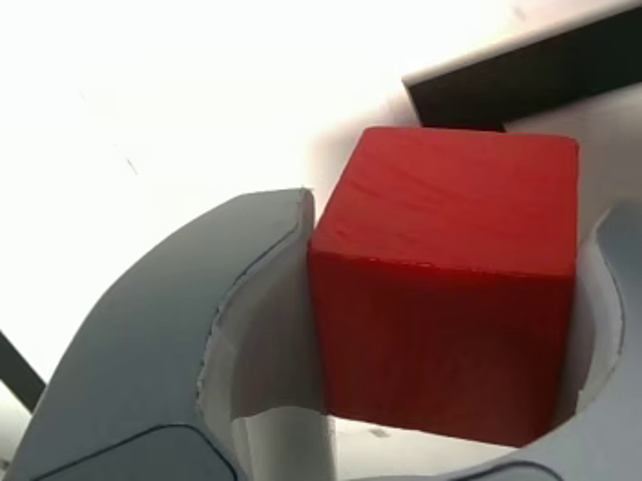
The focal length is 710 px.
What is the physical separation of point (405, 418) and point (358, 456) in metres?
0.133

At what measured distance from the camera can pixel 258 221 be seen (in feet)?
0.350

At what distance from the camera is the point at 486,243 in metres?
0.103

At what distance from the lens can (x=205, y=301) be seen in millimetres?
91

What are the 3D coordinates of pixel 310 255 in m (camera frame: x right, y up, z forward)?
(-0.002, -0.002, 0.106)

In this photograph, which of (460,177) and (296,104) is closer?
(460,177)

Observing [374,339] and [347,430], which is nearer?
[374,339]

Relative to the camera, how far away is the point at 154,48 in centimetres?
17.4

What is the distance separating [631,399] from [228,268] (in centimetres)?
5.2

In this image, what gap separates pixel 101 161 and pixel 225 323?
12.5 centimetres

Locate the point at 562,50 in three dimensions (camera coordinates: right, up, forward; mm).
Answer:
(51, 40, 151)

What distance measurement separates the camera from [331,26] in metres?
0.160

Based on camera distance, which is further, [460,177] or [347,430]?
[347,430]

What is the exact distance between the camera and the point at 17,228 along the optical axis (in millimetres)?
221

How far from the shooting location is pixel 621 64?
150 mm

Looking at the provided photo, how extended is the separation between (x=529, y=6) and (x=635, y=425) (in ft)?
0.350

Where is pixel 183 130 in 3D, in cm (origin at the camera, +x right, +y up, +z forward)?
(-3.6, 2.9, 18.6)

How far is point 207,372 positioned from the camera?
81 millimetres

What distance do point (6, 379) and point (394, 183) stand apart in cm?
21.1

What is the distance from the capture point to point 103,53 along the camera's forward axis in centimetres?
17.8

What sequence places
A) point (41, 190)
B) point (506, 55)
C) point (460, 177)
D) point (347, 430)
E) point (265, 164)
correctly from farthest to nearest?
point (347, 430), point (41, 190), point (265, 164), point (506, 55), point (460, 177)

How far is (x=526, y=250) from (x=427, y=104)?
0.072 meters

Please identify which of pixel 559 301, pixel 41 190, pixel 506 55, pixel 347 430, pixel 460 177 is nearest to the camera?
pixel 559 301
